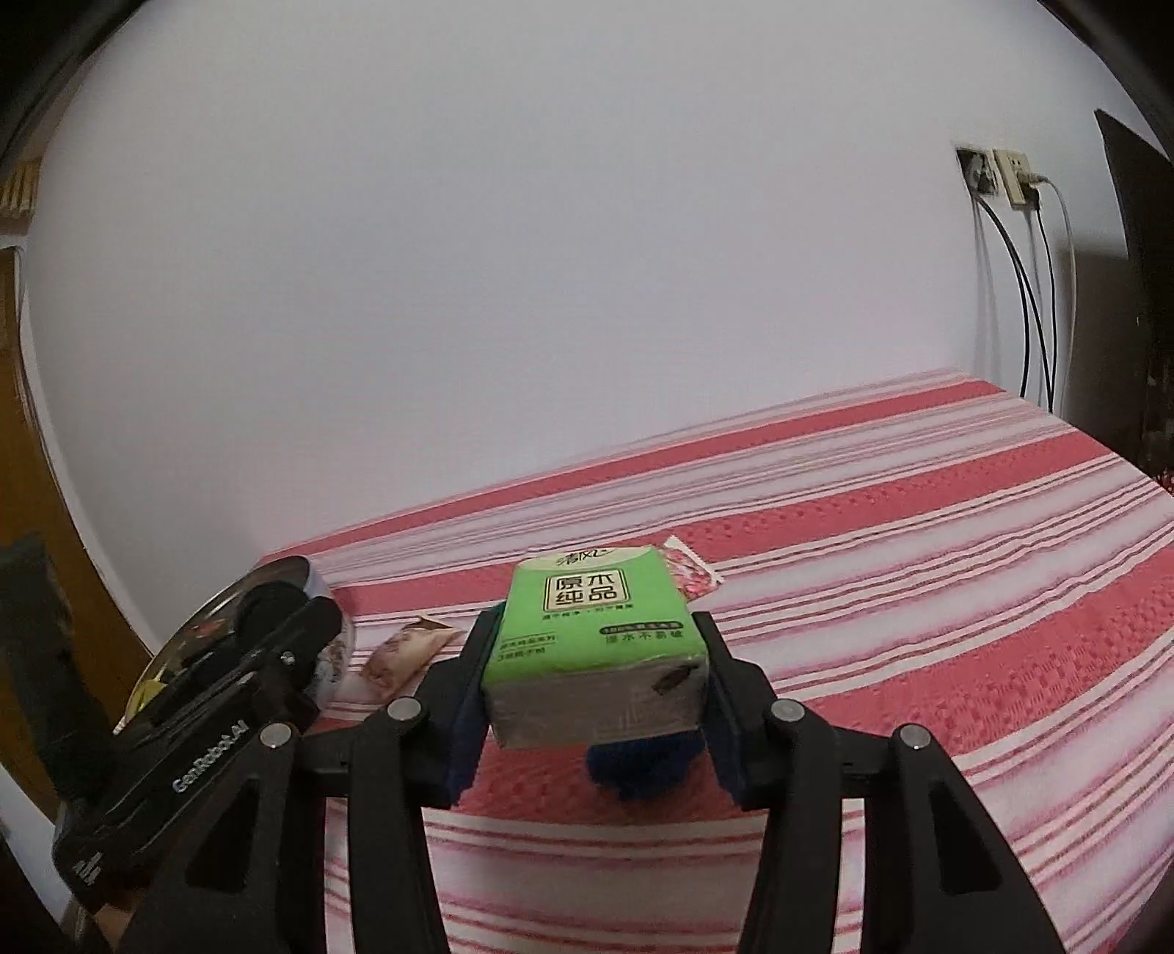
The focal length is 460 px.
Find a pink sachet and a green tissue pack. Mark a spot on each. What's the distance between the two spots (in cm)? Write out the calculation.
Pink sachet: at (690, 573), depth ≈ 26.7 cm
Green tissue pack: at (588, 632), depth ≈ 9.7 cm
Gap in the image plane ≈ 6.2 cm
Depth gap = 26.7 − 9.7 = 17.0 cm
Straight-line distance = √(gap in the image plane² + depth gap²) = √(6.2² + 17.0²) = 18.1 cm
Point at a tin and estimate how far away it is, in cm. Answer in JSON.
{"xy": [221, 610], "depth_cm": 34.2}
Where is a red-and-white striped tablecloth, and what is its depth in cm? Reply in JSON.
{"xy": [918, 588], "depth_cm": 18.8}
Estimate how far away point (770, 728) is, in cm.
6.9
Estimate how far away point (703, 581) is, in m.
0.260
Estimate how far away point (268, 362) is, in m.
0.511
